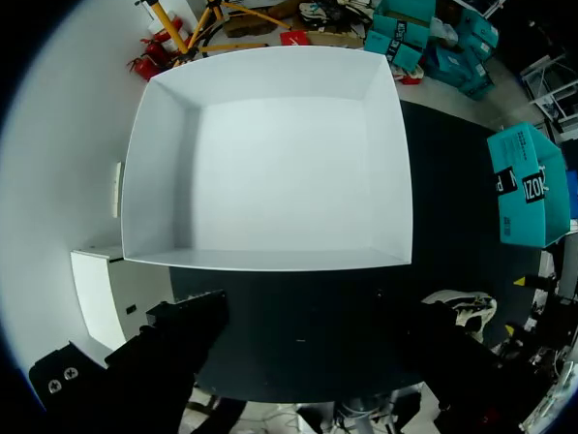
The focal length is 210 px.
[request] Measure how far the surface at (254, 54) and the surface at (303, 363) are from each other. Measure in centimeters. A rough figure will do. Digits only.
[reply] 55
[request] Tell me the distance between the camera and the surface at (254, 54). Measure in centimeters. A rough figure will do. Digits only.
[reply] 23
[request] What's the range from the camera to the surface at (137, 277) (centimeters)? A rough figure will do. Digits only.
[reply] 123
